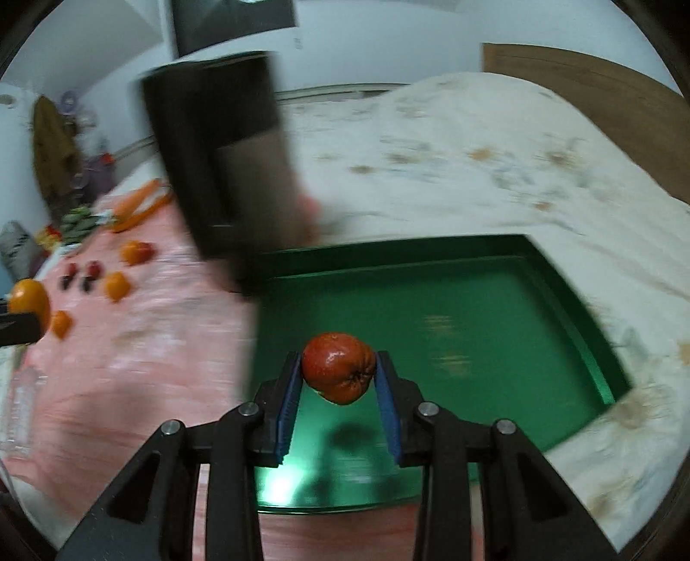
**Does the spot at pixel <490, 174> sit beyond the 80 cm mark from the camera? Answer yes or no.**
No.

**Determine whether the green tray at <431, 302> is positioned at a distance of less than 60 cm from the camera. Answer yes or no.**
Yes.

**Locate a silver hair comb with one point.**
I can't find the silver hair comb in this picture.

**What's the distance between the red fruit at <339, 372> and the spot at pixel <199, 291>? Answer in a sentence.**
The 3D distance between the red fruit at <339, 372> and the spot at pixel <199, 291> comes to 23.5 cm.

